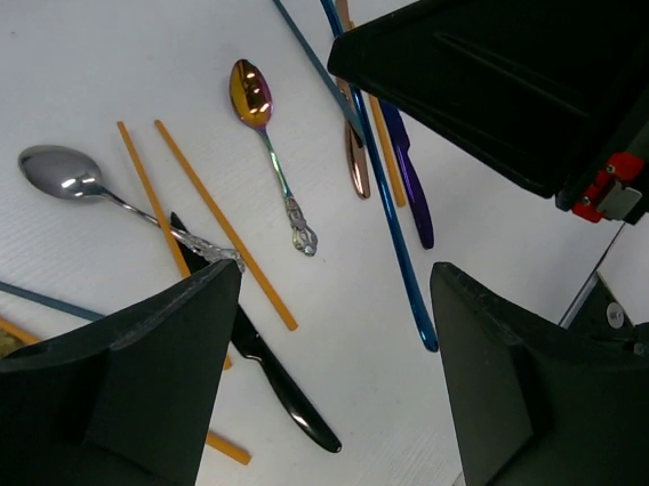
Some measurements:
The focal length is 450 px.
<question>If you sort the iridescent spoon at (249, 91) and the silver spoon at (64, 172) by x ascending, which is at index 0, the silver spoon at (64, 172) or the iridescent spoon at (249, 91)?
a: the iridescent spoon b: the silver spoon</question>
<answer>b</answer>
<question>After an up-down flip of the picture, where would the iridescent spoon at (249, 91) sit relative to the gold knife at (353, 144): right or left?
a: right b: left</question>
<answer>b</answer>
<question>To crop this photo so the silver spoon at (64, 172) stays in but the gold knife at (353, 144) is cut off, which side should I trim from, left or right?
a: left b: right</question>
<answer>b</answer>
